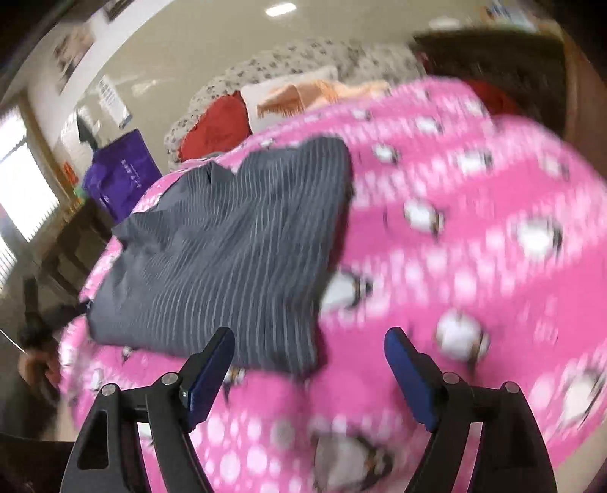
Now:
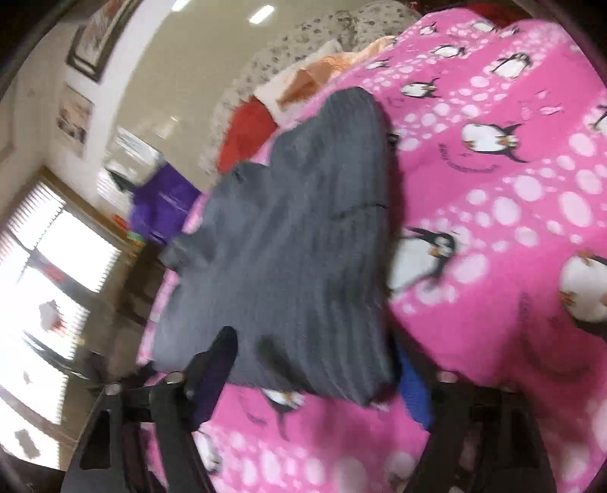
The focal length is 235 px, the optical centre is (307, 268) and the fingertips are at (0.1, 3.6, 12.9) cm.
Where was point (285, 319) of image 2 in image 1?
[240, 316]
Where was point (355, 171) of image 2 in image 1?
[314, 215]
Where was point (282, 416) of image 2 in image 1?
[228, 387]
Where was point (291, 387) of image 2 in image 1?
[241, 365]
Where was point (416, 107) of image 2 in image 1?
[378, 169]
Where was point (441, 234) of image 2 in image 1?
[364, 277]
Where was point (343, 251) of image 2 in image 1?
[294, 276]
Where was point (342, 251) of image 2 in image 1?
[293, 276]
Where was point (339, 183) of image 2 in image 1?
[299, 221]
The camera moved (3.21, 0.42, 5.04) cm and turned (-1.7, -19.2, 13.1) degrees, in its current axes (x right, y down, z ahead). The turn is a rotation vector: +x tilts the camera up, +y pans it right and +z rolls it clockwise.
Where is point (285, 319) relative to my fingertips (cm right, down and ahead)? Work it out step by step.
Match in image 1: (240, 316)
Lens distortion: small
Corrected for the turn = (240, 316) rotated by (1.7, 19.2, -13.1) degrees = (331, 312)
Parallax in x = 331 − 285 = 46 px
Pixels from centre = 331 − 307 = 24 px
Depth = (focal length × move right − pixels from centre × move ahead) / parallax = (235 × 3.21 − 24 × 5.04) / 46 = (754.35 − 120.96) / 46 = 633.39 / 46 = 13.8 cm
Right of the camera = (x − centre x) × depth / focal length = (285 − 307) × 13.8 / 235 = -1.3 cm
Down from the camera = (y − centre y) × depth / focal length = (319 − 268) × 13.8 / 235 = 3.0 cm
Offset = (right, down, depth) − fingertips = (-1.3, 3.0, 13.8) − (0.1, 3.6, 12.9) = (-1.4, -0.6, 0.9) cm
Would closing now pinch that exact spot? maybe
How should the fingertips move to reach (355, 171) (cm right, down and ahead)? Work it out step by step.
Match in image 1: (314, 215)
Lens distortion: too large to triangulate
Depth by eye ≈ 15.7 cm
Right of the camera ≈ 3.5 cm
Down from the camera ≈ -7.0 cm
Offset = (right, down, depth) − fingertips = (3.5, -7.0, 15.7) − (0.1, 3.6, 12.9) = (3.4, -10.6, 2.8) cm
Would closing now pinch that exact spot? no
